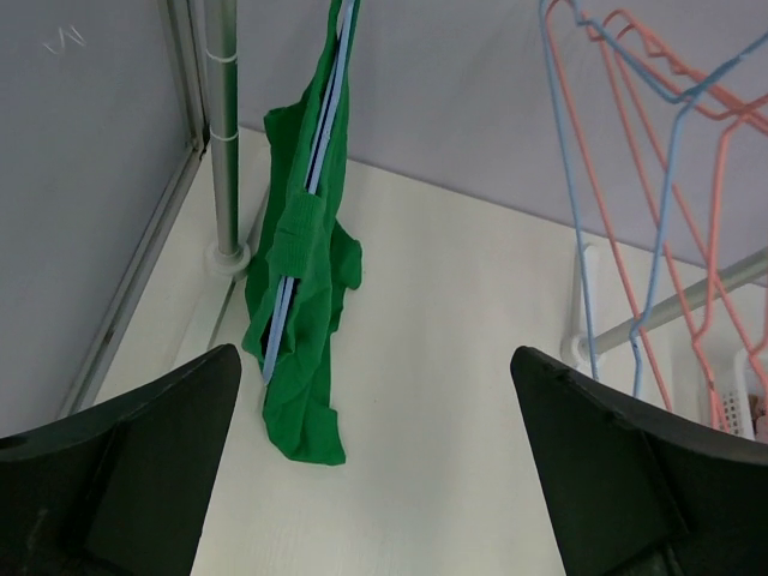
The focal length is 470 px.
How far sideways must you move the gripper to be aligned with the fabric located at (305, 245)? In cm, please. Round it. 4 cm left
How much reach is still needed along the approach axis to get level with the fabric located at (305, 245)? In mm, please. 103 mm
